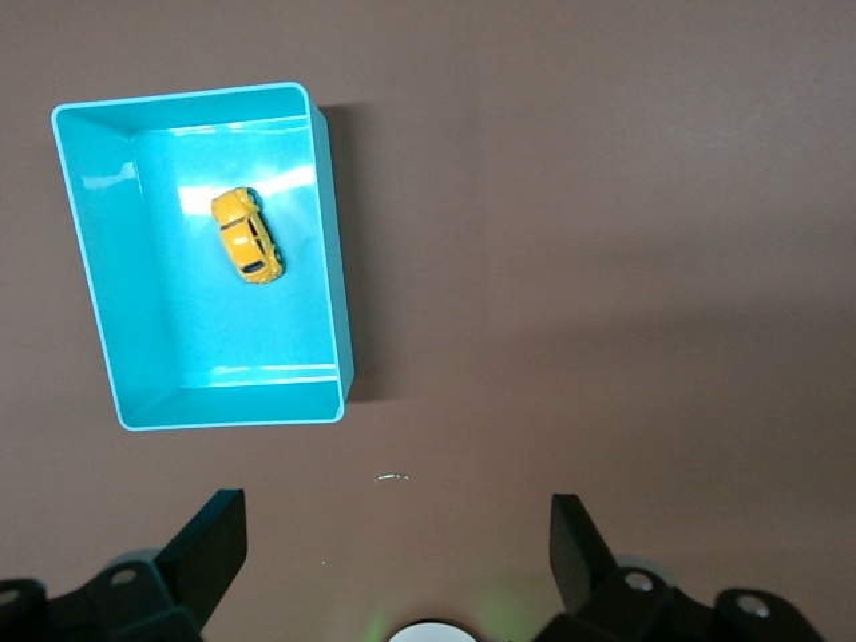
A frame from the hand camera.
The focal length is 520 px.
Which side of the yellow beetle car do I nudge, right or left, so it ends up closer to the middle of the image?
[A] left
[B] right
[A] left

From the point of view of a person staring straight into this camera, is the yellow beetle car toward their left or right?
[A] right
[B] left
[A] right

